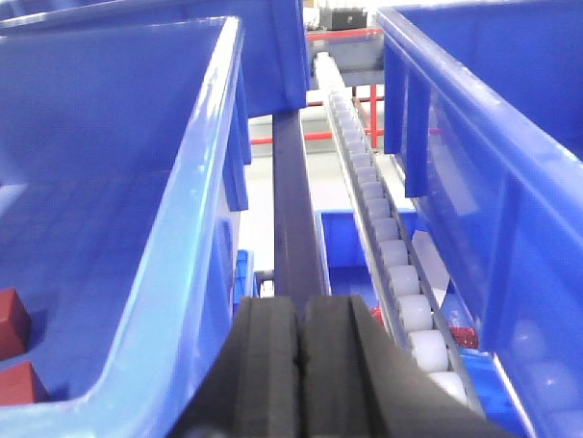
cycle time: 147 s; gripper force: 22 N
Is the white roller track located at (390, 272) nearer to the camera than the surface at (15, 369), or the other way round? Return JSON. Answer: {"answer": "surface at (15, 369)"}
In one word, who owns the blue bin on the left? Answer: Unknown
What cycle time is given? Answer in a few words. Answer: 147 s
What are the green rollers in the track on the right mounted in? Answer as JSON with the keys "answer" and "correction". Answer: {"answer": "a metal rail", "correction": "the rollers are white, not green"}
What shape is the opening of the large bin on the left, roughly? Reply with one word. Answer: Rectangular
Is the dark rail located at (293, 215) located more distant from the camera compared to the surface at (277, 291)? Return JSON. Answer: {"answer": true}
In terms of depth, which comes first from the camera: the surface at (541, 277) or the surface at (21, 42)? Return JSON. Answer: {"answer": "surface at (541, 277)"}
